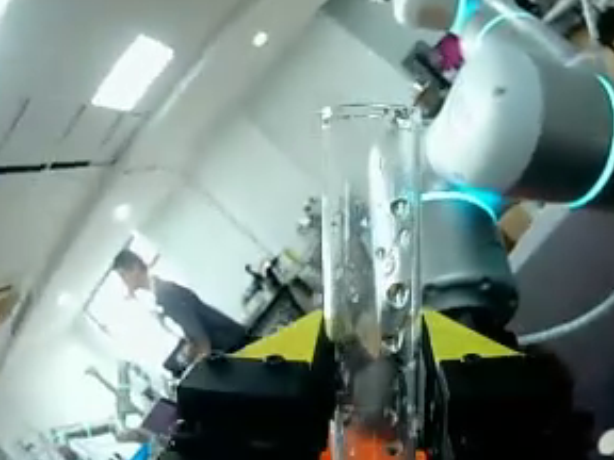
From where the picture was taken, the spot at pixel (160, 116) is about 3.77 meters away.
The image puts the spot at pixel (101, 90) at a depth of 2.76 meters.
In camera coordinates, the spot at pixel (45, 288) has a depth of 4.14 meters.
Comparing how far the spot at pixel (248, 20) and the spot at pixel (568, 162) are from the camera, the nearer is the spot at pixel (568, 162).
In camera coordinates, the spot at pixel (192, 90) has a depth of 3.92 meters.
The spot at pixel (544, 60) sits 0.25 meters from the camera.
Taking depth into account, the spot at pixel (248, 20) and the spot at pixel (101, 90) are 1.58 meters apart.
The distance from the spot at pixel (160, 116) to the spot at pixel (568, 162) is 3.92 meters.
